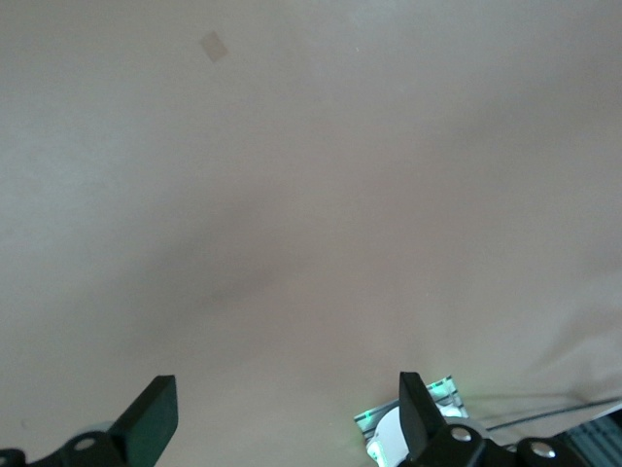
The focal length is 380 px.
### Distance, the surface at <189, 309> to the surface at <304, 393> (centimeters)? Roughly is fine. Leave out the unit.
26

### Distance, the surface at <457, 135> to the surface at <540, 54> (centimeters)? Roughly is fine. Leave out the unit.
14

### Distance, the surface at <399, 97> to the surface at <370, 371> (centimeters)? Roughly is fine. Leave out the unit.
45

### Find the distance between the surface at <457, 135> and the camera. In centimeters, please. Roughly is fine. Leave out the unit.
52

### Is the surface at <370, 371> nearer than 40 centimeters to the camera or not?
No.

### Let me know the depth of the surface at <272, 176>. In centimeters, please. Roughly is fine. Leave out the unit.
52

